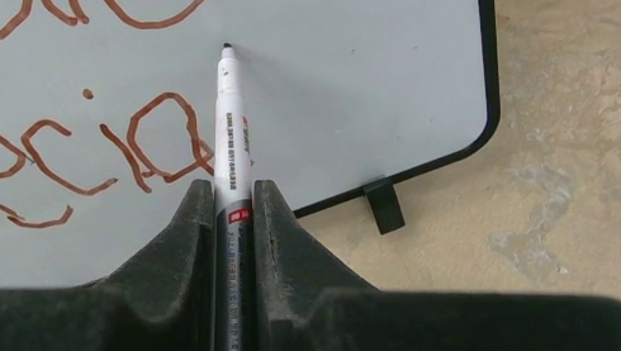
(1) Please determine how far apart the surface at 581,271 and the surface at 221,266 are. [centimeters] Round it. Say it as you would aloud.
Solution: Twenty-four centimetres
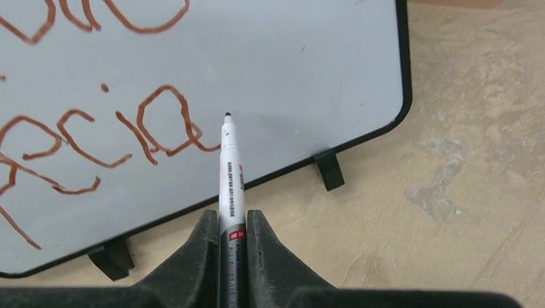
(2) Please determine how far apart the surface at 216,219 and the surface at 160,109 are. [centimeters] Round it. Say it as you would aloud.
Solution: Ten centimetres
